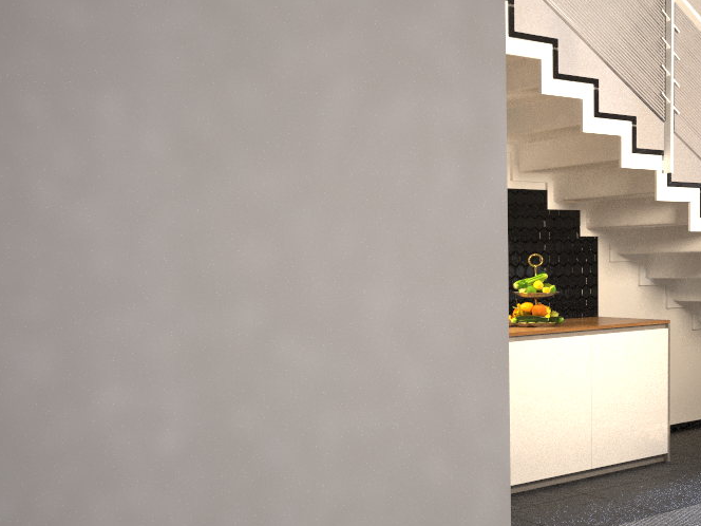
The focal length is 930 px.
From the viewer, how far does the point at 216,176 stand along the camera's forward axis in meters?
0.33

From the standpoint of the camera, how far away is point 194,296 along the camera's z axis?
32 centimetres

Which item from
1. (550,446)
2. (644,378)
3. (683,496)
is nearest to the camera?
(683,496)

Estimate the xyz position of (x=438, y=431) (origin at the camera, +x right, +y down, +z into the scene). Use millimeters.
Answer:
(36, 69, 377)

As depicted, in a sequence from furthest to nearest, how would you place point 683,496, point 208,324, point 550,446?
1. point 550,446
2. point 683,496
3. point 208,324

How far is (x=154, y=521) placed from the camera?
0.31m

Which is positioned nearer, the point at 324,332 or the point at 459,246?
the point at 324,332

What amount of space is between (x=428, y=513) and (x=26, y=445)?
0.16 m

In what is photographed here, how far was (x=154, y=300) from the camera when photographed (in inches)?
12.4

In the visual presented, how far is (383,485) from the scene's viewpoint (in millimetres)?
363

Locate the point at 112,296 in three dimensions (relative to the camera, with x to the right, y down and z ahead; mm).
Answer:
(-76, 11, 307)

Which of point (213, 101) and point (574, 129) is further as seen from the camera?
point (574, 129)

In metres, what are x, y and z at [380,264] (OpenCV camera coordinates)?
(0.01, 0.00, 0.36)

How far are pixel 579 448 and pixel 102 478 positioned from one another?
5202mm

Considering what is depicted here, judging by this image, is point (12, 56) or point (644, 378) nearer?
point (12, 56)

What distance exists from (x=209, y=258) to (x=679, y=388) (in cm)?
682

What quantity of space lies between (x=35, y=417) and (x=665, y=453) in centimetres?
585

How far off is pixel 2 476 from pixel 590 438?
5.29 metres

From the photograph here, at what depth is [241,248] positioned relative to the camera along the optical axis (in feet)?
1.09

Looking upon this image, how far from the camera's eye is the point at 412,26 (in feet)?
1.22

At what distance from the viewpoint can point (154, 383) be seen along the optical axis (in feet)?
1.03

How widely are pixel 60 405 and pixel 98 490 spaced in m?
0.03

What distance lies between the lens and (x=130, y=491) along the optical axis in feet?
1.02
